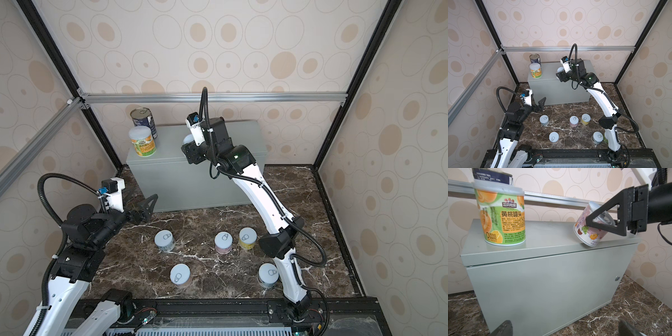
Query: The small pink-labelled tin can @ [589, 235]: does the gripper go up or down in its camera picture to point straight at it?
Result: up
Query: You're trying to reach the small pink-labelled tin can @ [589, 235]. Move left or right?
Result: right
Query: How far forward must the end effector still travel before its fingertips come level with the small pink-labelled tin can @ [589, 235], in centimeters? Digits only.
Result: 18.1
